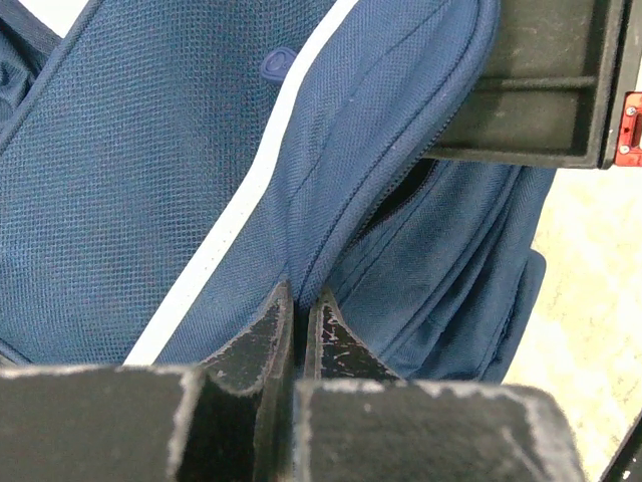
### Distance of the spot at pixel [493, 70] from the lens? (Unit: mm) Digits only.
134

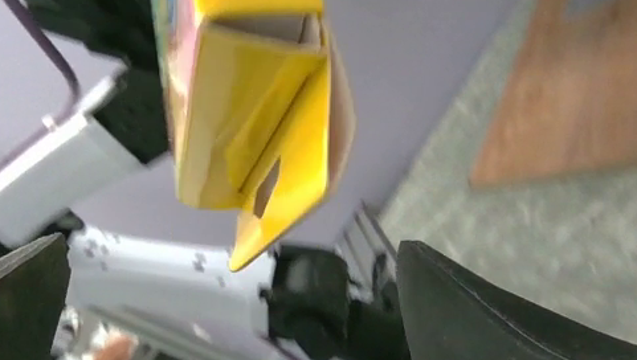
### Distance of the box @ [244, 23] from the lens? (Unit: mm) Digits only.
76

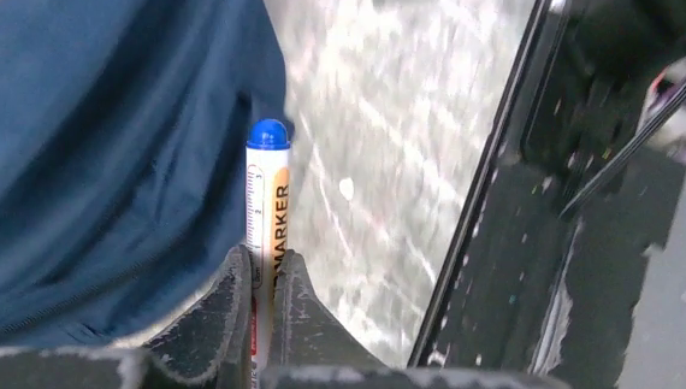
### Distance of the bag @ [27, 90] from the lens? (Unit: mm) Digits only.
206

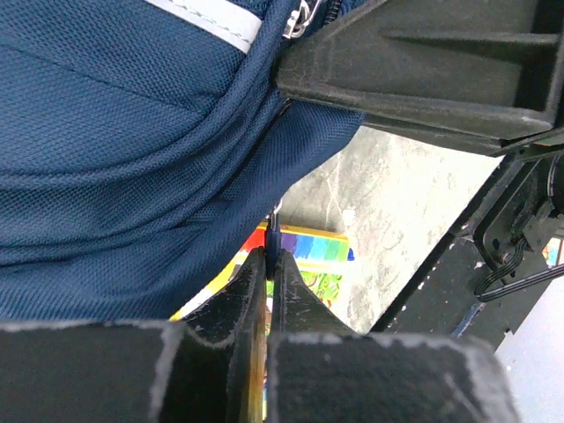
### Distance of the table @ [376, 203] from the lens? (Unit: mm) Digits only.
242

